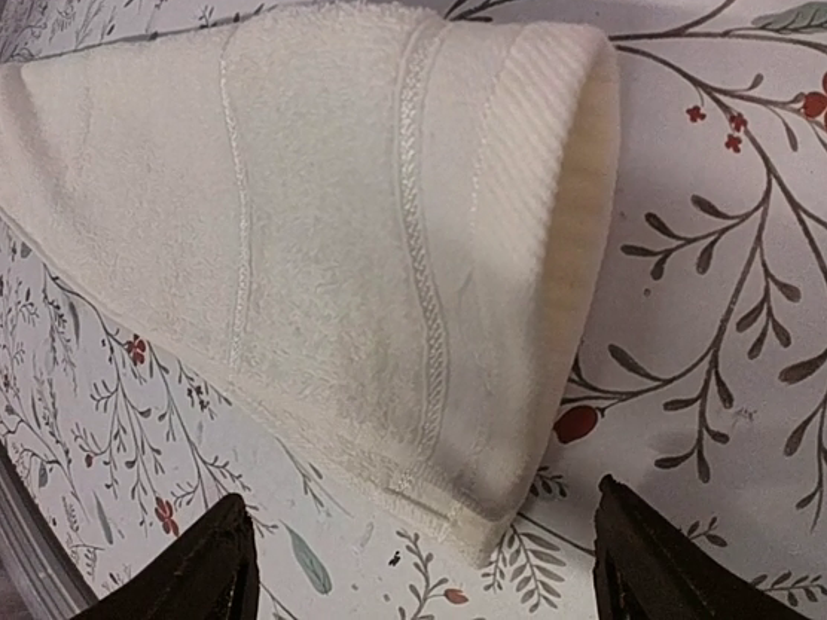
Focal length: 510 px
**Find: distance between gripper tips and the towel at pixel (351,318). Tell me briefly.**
5.2 cm.

